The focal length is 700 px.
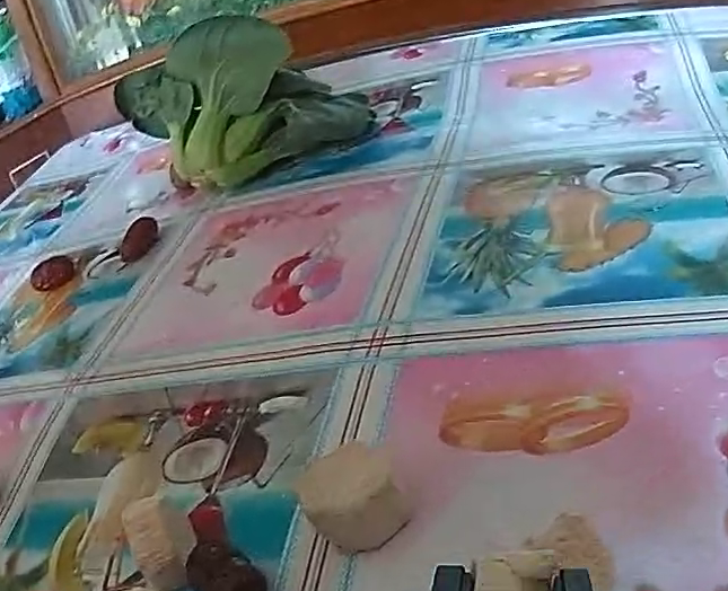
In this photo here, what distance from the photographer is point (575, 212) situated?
11.02 inches

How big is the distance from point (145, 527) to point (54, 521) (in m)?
0.071

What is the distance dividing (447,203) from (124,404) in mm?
165

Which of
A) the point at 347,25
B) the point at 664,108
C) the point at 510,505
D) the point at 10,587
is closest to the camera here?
the point at 510,505

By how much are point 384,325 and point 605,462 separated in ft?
0.335

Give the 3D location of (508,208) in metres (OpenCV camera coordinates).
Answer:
(0.061, -0.039, 0.297)

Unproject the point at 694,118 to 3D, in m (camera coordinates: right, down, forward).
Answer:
(0.168, -0.099, 0.331)

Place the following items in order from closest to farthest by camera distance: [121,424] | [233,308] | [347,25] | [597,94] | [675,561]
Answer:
[675,561]
[121,424]
[233,308]
[597,94]
[347,25]

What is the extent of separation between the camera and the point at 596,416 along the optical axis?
0.602 ft

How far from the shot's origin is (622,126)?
34.1cm

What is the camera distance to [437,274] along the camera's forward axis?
0.266 meters

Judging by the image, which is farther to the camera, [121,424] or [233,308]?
[233,308]

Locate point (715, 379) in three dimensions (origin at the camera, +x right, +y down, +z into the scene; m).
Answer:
(0.100, 0.022, 0.181)

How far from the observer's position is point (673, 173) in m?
0.288

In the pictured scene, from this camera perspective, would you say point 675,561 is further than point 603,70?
No

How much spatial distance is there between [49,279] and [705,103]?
387mm

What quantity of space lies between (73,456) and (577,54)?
375mm

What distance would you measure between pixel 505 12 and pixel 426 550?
111.2 cm

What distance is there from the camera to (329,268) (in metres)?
0.295

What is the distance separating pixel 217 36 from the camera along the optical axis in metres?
0.390

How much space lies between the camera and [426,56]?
491mm

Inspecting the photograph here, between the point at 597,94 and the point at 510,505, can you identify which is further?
the point at 597,94

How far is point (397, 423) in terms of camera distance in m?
0.205
